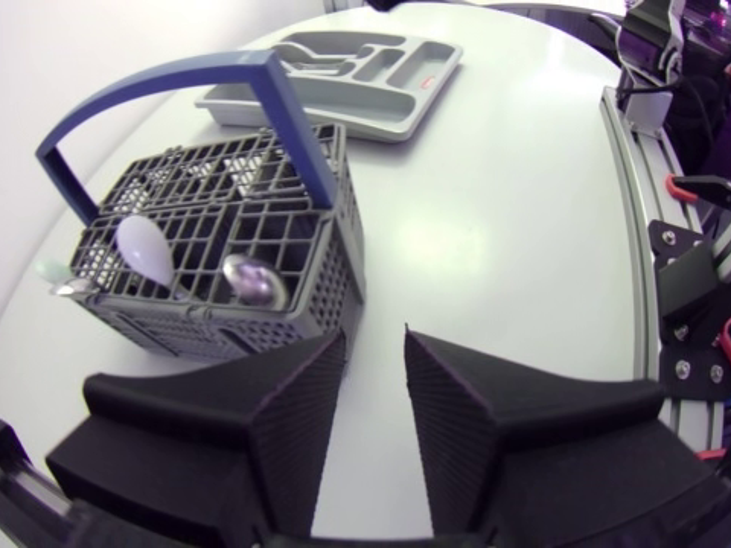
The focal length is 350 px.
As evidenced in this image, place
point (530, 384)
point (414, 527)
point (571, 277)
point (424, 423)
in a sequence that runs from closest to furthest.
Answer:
point (530, 384) < point (424, 423) < point (414, 527) < point (571, 277)

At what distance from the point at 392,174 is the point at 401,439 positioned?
265 mm

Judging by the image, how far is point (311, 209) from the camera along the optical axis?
18.8 centimetres

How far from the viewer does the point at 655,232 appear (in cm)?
21.9

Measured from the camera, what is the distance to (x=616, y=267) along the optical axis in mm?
258

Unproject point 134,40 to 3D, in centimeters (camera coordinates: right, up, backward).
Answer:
(-51.8, 50.0, -50.1)

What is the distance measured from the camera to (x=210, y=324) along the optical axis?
0.176m

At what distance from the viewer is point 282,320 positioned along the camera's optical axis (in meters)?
0.162

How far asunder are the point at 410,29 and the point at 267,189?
0.655m

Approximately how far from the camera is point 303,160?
0.524 feet

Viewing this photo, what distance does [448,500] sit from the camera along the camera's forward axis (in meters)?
0.059

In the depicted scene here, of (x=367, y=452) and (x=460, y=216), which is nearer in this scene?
(x=367, y=452)

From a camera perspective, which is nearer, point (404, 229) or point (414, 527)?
point (414, 527)

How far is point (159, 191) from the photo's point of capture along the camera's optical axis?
0.234 m

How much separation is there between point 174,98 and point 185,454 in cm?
84.0

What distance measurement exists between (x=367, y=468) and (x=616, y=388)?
0.213 m

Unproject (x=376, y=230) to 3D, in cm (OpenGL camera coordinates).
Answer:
(1.1, 4.1, -32.3)

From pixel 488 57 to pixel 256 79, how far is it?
1.822ft

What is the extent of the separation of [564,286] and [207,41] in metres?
0.965

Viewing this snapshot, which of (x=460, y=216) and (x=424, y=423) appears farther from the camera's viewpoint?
(x=460, y=216)

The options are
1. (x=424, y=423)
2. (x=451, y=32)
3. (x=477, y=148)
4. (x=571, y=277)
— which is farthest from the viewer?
(x=451, y=32)

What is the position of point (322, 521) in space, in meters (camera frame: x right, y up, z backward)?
(-0.031, -0.175, -0.197)

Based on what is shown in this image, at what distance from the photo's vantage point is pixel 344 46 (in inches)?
21.51
